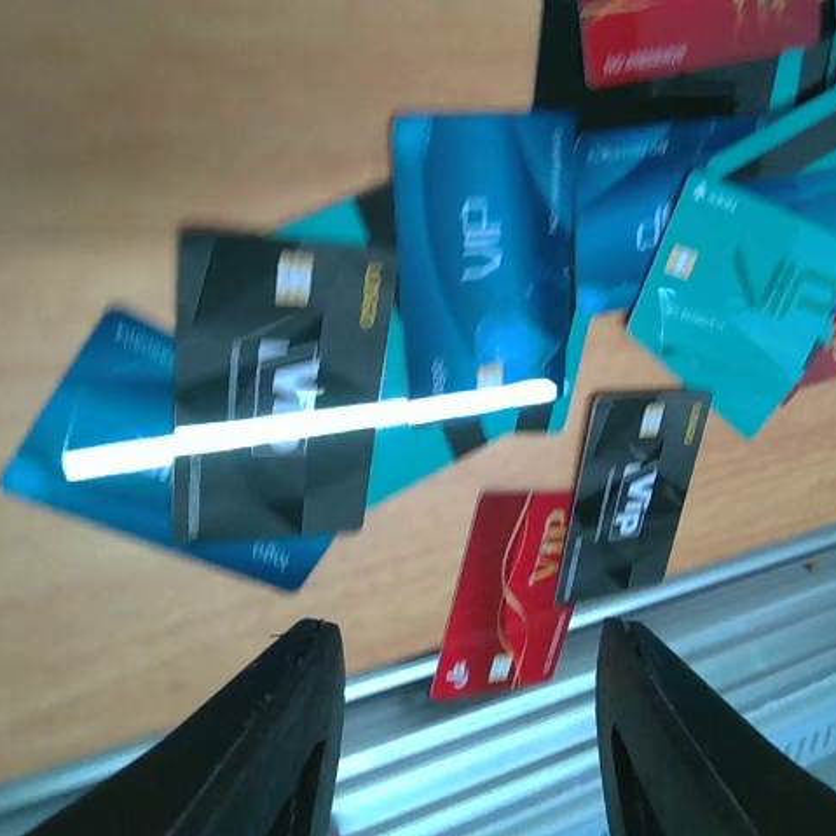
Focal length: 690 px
Query: Approaching the red card seen at (508, 623) to sweep it apart from the black card seen at (643, 435): come at it from the right or left, in camera terms?
Result: Right.
Query: In a left-right flipped copy of this picture, which side would the red card seen at (508, 623) be on relative to the black card seen at (643, 435), right or left?
Result: Right.
